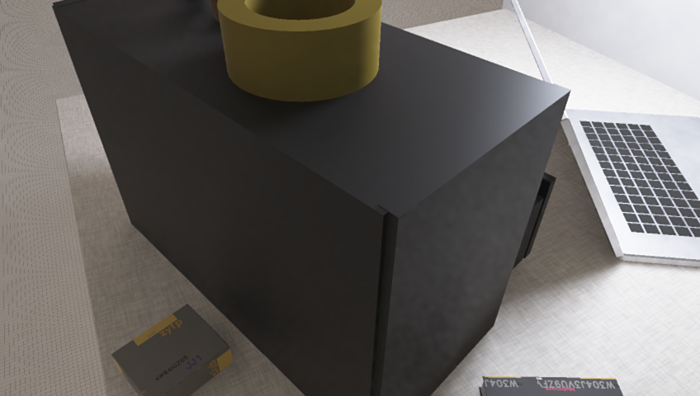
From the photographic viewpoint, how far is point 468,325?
0.450 m

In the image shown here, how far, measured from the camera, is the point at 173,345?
47.5 centimetres

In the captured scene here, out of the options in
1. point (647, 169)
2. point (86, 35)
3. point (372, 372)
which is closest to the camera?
point (372, 372)

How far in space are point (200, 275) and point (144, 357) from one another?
9.8 centimetres

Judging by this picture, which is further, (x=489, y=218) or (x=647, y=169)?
(x=647, y=169)

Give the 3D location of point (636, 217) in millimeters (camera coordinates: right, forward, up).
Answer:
(367, 644, -25)

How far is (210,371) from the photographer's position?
0.472 m

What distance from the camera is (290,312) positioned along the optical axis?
398 millimetres

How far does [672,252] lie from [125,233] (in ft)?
2.179

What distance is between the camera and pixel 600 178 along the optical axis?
0.708 metres

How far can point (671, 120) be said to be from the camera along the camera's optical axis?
0.832 m

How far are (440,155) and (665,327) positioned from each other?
0.404 meters

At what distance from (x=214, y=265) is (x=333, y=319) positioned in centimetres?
17.9

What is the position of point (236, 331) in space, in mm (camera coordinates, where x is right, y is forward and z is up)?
(-117, 521, -138)

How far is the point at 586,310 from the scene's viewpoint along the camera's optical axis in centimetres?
54.7

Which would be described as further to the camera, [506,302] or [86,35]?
[506,302]

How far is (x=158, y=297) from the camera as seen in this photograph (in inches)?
21.76
